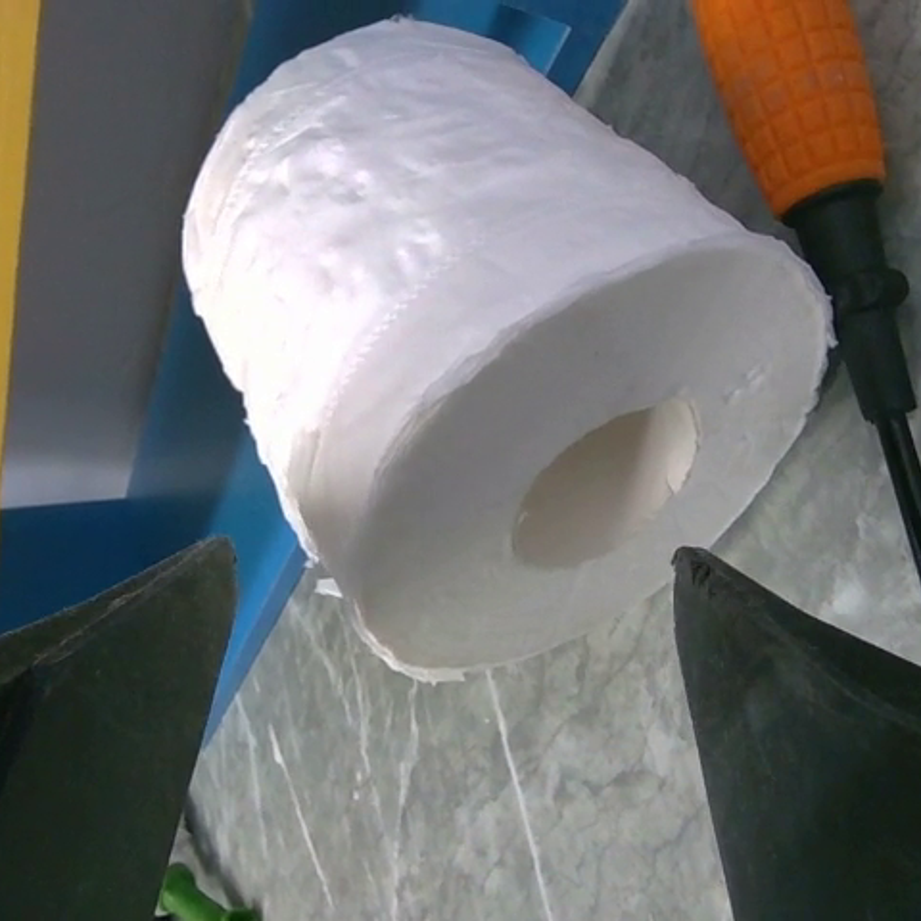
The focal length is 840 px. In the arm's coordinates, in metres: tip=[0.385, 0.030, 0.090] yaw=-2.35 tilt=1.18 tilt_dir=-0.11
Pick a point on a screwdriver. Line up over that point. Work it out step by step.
Screwdriver: pixel (779, 43)
Going straight down, the gripper lands at: (449, 560)
Offset right in the image: about 0.027 m
Offset up in the image: about 0.093 m
Image right, in the arm's axes = (cos(yaw), sin(yaw)) = (cos(-2.35), sin(-2.35)) = (-0.703, -0.711)
Image up, in the arm's axes = (-sin(yaw), cos(yaw)) = (0.711, -0.703)
Move = offset right * image right + offset up * image up = 0.027 * (-0.703, -0.711) + 0.093 * (0.711, -0.703) = (0.047, -0.085) m
Target = tip + move = (0.385, 0.030) + (0.047, -0.085) = (0.432, -0.055) m
Length of the move = sqrt(0.047^2 + (-0.085)^2) = 0.097 m
Lined up already (within 0.02 m)? 0.097 >= 0.02, so no
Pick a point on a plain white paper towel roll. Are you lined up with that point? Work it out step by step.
Plain white paper towel roll: pixel (519, 340)
Going straight down, the gripper lands at: (449, 560)
Offset right in the image: about 0.032 m
Offset up in the image: about 0.036 m
Image right, in the arm's axes = (cos(yaw), sin(yaw)) = (cos(-2.35), sin(-2.35)) = (-0.703, -0.711)
Image up, in the arm's axes = (-sin(yaw), cos(yaw)) = (0.711, -0.703)
Move = offset right * image right + offset up * image up = 0.032 * (-0.703, -0.711) + 0.036 * (0.711, -0.703) = (0.003, -0.048) m
Target = tip + move = (0.385, 0.030) + (0.003, -0.048) = (0.388, -0.018) m
Length of the move = sqrt(0.003^2 + (-0.048)^2) = 0.048 m
Lined up (within 0.02 m)? 0.048 >= 0.02, so no
